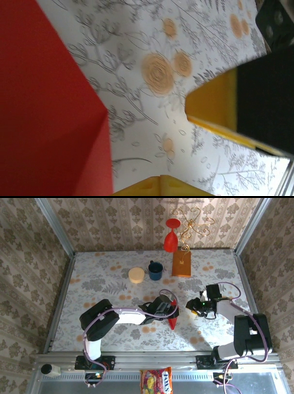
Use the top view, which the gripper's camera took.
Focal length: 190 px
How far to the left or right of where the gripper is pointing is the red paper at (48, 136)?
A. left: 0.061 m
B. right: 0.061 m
A. left: 0.061 m
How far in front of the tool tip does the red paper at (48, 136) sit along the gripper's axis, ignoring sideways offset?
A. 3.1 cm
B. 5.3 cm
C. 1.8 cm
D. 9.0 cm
C. 1.8 cm
